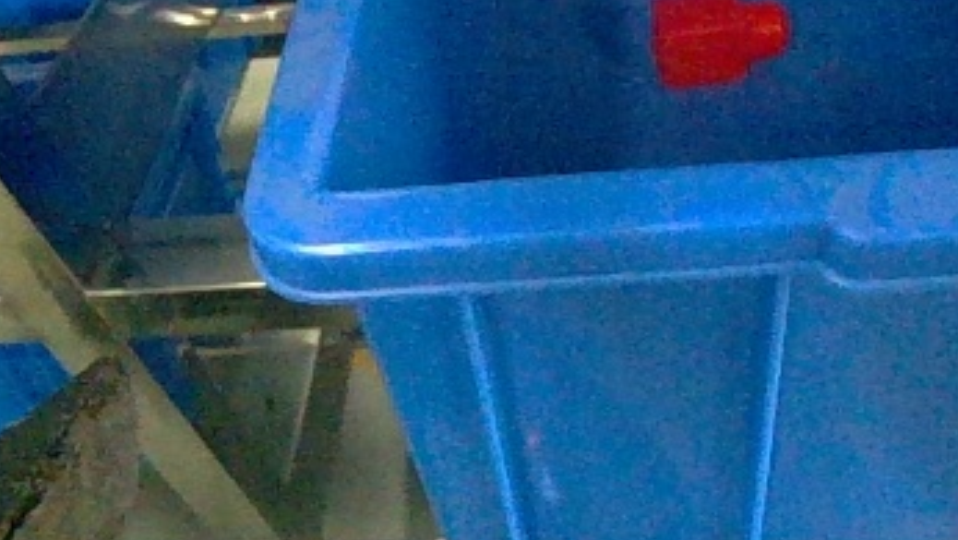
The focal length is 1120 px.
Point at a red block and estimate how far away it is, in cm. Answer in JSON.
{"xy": [715, 31], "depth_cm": 50.3}
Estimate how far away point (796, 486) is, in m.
0.296
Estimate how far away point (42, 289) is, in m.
0.449
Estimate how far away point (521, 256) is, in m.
0.216
